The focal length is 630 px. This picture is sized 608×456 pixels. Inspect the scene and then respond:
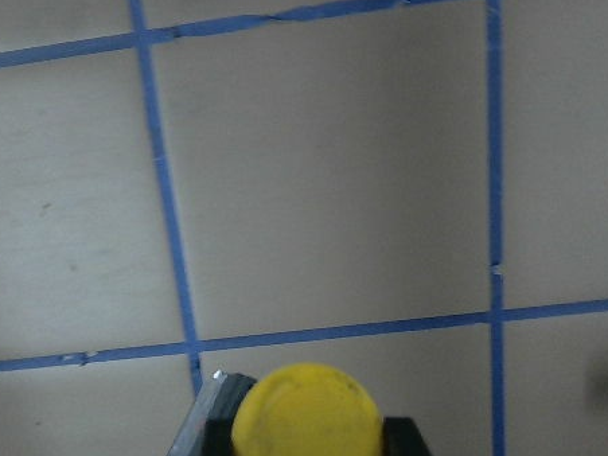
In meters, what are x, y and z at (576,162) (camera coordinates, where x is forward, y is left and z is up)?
(0.444, -0.187, 0.045)

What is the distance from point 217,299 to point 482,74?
0.812 ft

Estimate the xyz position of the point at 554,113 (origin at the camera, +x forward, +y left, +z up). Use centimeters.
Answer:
(43.3, -16.8, 7.7)

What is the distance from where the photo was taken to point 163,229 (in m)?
0.46

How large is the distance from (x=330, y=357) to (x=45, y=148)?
265mm

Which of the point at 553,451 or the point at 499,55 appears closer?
the point at 499,55

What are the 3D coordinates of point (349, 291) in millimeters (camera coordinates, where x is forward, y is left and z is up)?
(476, -34, -48)

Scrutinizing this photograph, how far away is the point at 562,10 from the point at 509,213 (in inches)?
5.42

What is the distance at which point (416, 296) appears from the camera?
477 millimetres

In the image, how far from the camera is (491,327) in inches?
19.12

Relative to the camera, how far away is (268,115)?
0.43 m

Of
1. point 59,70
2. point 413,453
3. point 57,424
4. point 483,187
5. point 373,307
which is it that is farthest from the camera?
point 57,424

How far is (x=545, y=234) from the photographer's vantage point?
1.514 feet

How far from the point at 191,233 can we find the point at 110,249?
0.06 metres

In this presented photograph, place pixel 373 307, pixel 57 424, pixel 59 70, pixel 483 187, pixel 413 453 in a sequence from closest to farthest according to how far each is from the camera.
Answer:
pixel 413 453 < pixel 59 70 < pixel 483 187 < pixel 373 307 < pixel 57 424

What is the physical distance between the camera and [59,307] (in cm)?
47.8

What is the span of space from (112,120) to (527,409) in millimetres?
390

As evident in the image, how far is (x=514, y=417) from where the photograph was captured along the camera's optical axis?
51.3 cm

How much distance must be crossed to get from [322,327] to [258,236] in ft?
0.29

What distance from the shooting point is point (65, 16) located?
16.04 inches

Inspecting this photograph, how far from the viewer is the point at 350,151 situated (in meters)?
0.44

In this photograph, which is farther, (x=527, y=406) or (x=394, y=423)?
(x=527, y=406)

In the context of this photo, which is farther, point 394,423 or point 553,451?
point 553,451
